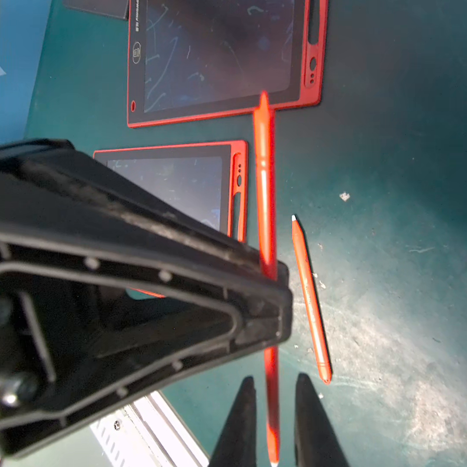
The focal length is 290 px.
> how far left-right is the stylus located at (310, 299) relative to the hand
Right by 2.9 centimetres
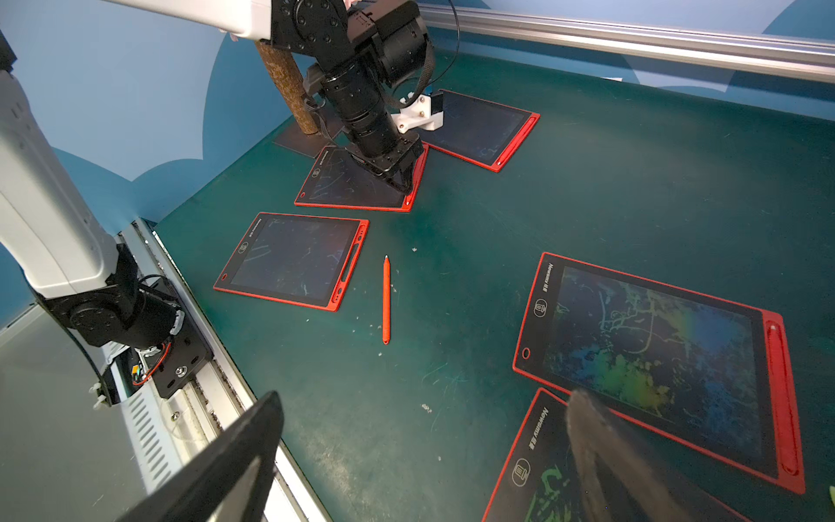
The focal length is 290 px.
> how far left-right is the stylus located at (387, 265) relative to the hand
Left by 4.7 centimetres
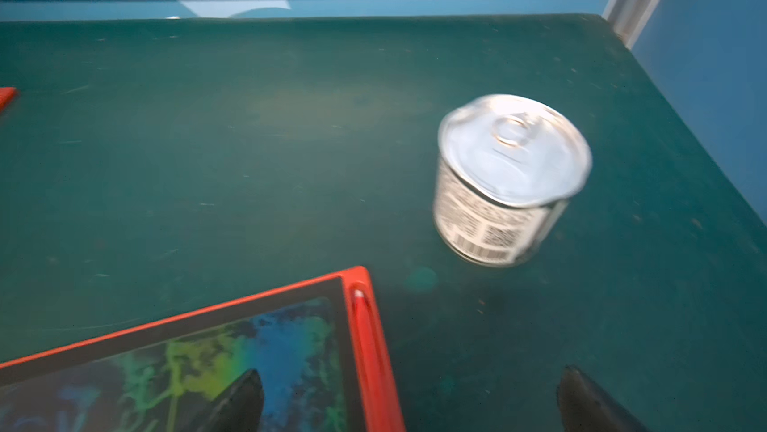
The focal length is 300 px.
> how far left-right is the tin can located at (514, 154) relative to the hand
Right by 6.0 centimetres
